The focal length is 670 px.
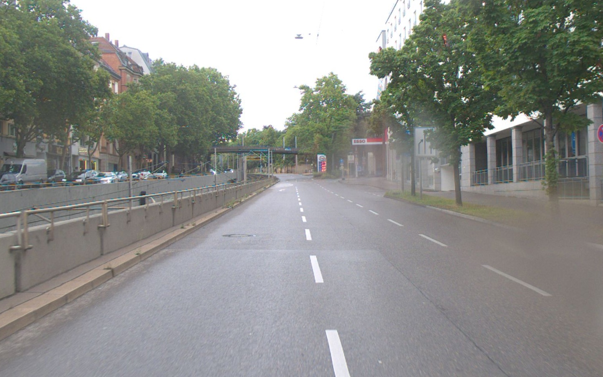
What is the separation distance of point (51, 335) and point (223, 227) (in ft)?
42.8

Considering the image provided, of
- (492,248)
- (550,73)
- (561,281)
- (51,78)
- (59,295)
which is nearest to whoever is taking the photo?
(59,295)

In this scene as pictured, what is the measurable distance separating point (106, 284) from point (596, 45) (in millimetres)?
12504

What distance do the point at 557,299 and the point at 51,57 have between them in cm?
5945

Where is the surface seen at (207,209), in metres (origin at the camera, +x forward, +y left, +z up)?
(24.61, 3.39, -0.74)

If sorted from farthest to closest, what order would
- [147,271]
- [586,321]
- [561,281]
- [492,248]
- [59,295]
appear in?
[492,248], [147,271], [561,281], [59,295], [586,321]

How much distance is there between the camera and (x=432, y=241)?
1581 cm

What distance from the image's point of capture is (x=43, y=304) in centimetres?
745

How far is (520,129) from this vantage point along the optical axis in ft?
124

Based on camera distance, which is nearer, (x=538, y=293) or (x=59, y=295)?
(x=59, y=295)

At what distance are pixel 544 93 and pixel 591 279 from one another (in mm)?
9276

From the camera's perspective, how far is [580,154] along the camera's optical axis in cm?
3798

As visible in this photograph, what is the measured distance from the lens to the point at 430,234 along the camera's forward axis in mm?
17675

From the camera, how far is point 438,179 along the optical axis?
5998cm

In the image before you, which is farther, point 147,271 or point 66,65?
point 66,65

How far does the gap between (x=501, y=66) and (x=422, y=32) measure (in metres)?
10.9

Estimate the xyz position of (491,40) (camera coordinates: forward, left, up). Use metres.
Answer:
(18.82, -5.38, 3.99)

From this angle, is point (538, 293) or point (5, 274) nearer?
point (5, 274)

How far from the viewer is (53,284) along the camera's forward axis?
28.6 ft

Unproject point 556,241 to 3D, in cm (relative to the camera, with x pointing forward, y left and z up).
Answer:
(1567, -601, -120)

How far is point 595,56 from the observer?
16460mm

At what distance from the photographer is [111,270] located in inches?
390

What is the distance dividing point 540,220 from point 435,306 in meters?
13.7
